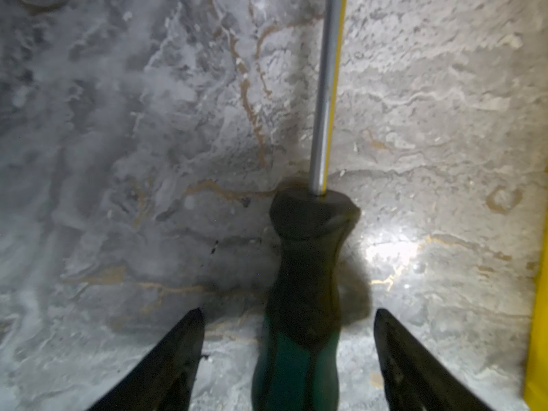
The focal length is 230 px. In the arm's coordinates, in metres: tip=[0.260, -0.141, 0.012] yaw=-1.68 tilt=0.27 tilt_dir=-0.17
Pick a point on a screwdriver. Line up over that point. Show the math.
Screwdriver: pixel (287, 374)
Where the gripper would land: (290, 330)
Gap right in the image: about -0.002 m
Gap up in the image: about 0.002 m
Image right, in the arm's axes = (cos(yaw), sin(yaw)) = (cos(-1.68), sin(-1.68)) = (-0.109, -0.994)
Image up, in the arm's axes = (-sin(yaw), cos(yaw)) = (0.994, -0.109)
Move = gap right * image right + gap up * image up = -0.002 * (-0.109, -0.994) + 0.002 * (0.994, -0.109) = (0.002, 0.002) m
New position = tip + move = (0.260, -0.141) + (0.002, 0.002) = (0.262, -0.139) m
Length of the move = sqrt(0.002^2 + 0.002^2) = 0.003 m
Lined up before the move (within 0.02 m)? 0.003 < 0.02, so yes
